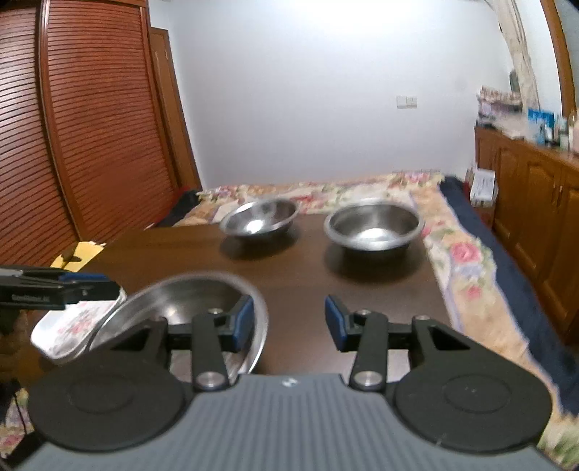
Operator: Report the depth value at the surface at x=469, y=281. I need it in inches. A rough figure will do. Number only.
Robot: 23
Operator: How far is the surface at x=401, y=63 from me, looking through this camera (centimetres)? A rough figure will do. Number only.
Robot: 154
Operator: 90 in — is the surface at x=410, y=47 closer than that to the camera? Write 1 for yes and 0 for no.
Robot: 1
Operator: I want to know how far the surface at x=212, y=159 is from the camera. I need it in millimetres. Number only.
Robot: 2270
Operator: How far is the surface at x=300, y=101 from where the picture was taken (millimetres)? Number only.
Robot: 1865
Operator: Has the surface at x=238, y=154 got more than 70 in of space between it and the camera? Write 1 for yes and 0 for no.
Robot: 1
